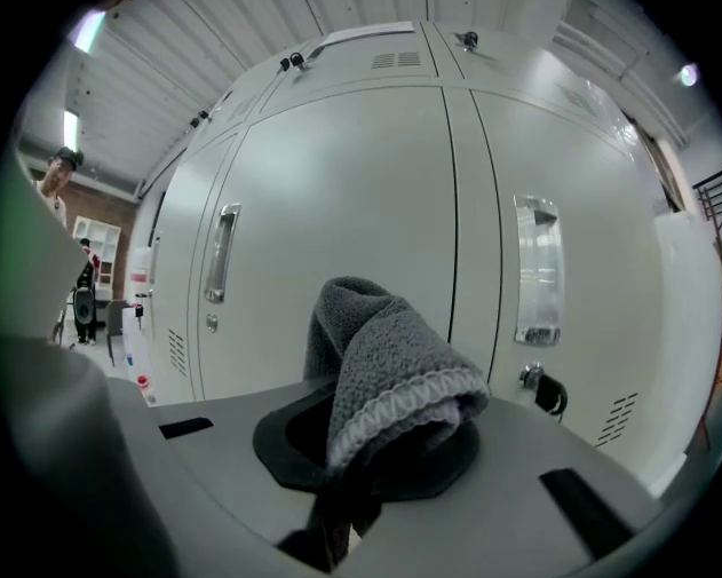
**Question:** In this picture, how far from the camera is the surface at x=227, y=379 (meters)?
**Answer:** about 0.145 meters

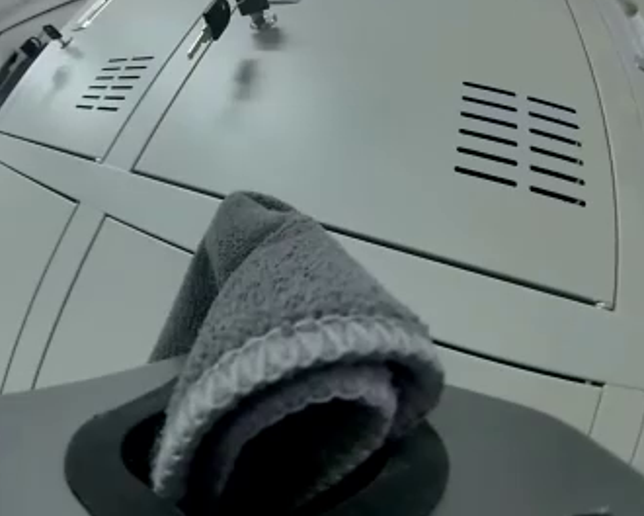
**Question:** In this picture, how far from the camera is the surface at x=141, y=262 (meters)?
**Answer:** about 0.134 meters

